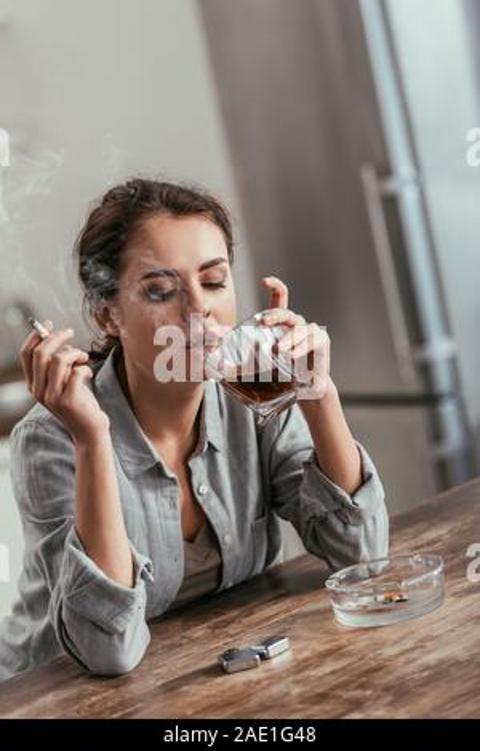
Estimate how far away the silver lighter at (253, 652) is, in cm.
154.6
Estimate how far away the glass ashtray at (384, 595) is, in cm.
160.6
